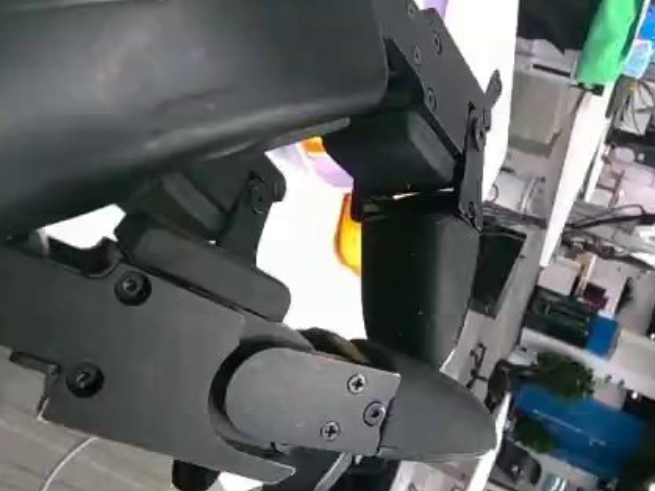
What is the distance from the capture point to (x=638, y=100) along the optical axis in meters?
2.430

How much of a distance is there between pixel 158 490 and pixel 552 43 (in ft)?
4.856

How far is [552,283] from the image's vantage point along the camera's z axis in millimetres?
5421

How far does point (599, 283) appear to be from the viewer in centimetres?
530.0

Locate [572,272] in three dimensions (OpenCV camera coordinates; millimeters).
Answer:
(2212, 246, 5355)

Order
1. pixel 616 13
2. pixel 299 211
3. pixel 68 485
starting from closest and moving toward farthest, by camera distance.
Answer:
pixel 299 211, pixel 616 13, pixel 68 485

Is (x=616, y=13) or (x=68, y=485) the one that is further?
(x=68, y=485)

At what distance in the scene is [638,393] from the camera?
5.077m

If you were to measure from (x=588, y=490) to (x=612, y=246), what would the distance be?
12.017ft

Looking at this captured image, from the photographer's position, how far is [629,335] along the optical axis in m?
5.086

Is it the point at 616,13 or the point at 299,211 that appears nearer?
the point at 299,211

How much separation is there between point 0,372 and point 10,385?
4.2 centimetres

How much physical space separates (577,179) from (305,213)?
1.306 meters

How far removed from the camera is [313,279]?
16.45 inches

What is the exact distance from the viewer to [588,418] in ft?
17.035

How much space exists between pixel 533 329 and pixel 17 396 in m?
4.880

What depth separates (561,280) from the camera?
5.387 m

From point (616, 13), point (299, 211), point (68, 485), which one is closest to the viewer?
point (299, 211)

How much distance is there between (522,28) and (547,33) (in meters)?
0.044

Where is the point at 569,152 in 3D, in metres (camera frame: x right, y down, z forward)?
(0.510, -0.197, 1.257)

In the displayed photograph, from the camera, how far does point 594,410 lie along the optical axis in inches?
203.86

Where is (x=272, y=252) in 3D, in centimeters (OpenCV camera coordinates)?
(-3.0, 0.4, 35.7)
